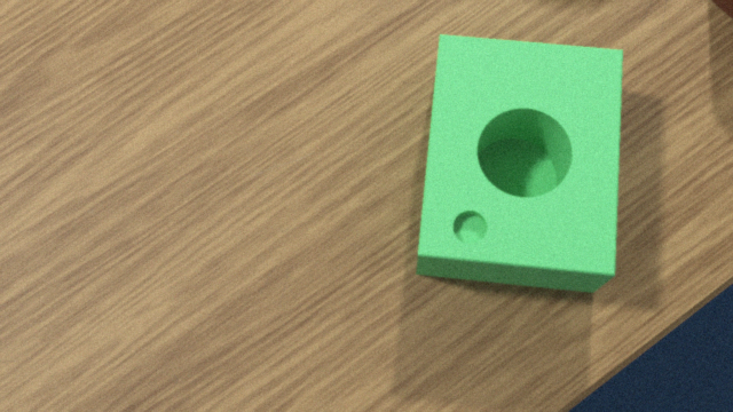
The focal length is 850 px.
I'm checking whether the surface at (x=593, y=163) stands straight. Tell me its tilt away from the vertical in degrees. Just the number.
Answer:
90
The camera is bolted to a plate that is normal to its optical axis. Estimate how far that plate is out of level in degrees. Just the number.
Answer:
16
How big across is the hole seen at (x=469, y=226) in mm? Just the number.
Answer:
10
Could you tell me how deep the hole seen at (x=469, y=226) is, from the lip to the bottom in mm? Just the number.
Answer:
4
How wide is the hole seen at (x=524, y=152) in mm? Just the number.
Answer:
29
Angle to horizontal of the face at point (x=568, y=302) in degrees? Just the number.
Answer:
0
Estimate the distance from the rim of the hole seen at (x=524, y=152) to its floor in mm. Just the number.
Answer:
27
